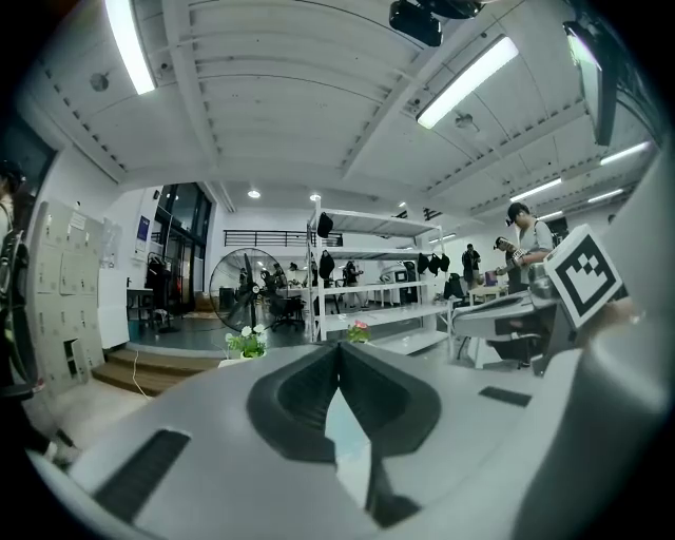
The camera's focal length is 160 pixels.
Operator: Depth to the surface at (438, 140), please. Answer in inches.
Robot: 65.2
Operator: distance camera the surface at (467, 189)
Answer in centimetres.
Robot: 272.3
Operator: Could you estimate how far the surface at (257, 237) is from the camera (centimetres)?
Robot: 712.6
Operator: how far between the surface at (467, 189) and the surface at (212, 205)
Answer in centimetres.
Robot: 871.9
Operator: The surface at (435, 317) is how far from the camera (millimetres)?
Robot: 2415
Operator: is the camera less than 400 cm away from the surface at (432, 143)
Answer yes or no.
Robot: yes
